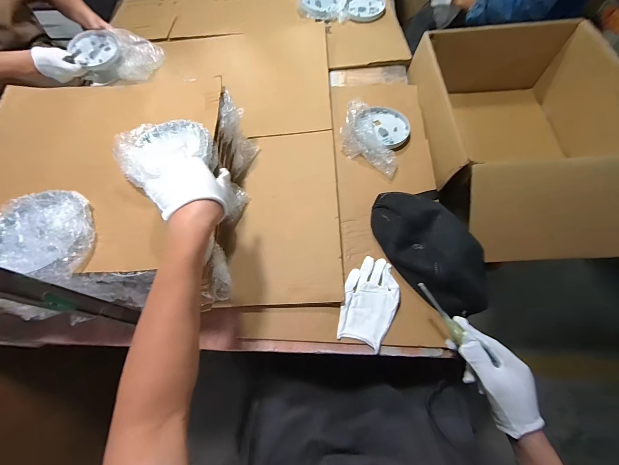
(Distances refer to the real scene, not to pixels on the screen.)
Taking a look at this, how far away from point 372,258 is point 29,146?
0.680m

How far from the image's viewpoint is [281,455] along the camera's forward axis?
456 millimetres

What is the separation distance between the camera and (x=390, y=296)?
51.6 centimetres

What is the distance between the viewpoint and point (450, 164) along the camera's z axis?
608mm

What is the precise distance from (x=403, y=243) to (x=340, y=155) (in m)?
0.279

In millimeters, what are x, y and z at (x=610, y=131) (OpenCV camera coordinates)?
(804, -269, 739)

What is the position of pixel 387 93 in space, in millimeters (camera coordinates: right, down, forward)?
(221, -391, 780)

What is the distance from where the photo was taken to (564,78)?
82.2cm

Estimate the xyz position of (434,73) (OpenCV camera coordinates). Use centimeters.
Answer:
(31.4, -39.9, 69.8)

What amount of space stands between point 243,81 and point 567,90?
0.971 meters

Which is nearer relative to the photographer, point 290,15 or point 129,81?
point 129,81

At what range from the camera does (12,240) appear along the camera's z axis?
40.8 centimetres

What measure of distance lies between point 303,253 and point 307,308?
108 mm

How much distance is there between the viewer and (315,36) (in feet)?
2.797

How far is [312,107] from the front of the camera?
2.408 ft

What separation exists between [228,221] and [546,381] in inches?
51.15

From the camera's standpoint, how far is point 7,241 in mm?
406

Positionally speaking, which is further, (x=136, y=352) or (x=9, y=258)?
(x=9, y=258)

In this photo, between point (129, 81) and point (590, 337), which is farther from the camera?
point (590, 337)

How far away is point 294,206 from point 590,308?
111.8 centimetres

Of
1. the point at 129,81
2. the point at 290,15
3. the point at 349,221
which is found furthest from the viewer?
the point at 290,15

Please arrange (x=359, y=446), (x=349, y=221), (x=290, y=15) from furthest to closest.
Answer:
1. (x=290, y=15)
2. (x=349, y=221)
3. (x=359, y=446)

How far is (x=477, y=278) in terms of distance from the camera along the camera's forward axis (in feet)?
1.593
